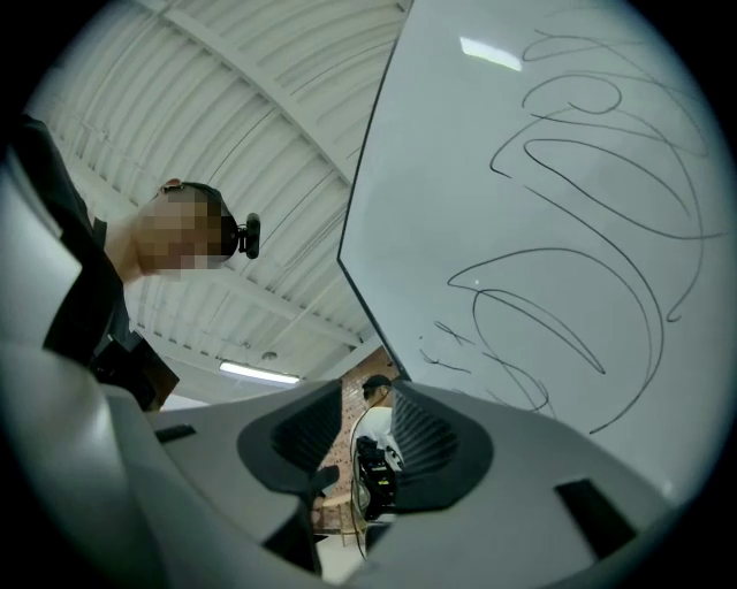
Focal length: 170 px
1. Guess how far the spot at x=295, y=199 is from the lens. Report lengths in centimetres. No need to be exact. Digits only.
146
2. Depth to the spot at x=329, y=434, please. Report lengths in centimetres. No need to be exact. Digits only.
7
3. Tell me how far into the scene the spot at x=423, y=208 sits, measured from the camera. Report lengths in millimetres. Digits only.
250
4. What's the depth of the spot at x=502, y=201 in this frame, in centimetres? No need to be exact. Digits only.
14
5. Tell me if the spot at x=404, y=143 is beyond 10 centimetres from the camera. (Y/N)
Y.
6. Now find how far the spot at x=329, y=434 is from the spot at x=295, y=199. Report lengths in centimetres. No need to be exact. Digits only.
180
